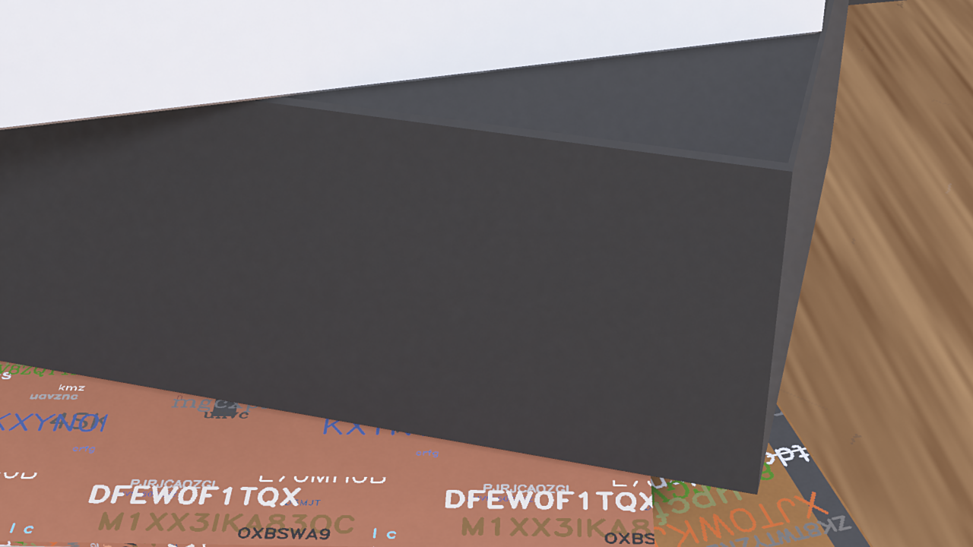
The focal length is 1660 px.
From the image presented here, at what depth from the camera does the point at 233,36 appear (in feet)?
0.791

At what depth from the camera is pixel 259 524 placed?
26.6cm

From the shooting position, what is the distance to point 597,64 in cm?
25.6

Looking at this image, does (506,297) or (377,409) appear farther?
(377,409)

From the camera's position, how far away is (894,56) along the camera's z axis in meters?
0.448

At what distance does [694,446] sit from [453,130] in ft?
0.217

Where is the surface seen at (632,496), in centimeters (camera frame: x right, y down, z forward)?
(2.4, 3.6, 27.0)

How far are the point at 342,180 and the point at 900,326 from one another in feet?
0.492

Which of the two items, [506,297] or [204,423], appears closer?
[506,297]

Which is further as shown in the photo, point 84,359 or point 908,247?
point 908,247

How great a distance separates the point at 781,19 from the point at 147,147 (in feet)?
0.332

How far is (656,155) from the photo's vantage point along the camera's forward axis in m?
0.236

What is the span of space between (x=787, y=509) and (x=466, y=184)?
0.091 metres

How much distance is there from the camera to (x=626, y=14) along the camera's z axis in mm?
253

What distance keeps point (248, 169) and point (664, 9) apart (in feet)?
0.226

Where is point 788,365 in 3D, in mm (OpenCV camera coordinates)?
(63, 19, 343)

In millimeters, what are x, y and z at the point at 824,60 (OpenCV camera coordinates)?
(55, -35, 272)

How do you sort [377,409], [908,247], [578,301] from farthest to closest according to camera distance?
[908,247]
[377,409]
[578,301]

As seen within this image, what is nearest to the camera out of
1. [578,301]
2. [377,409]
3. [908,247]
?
[578,301]

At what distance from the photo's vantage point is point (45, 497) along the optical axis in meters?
0.272

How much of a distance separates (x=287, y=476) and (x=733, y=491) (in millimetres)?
81

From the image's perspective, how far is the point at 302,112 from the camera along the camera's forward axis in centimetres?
24.9

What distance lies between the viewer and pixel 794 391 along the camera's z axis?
336 millimetres
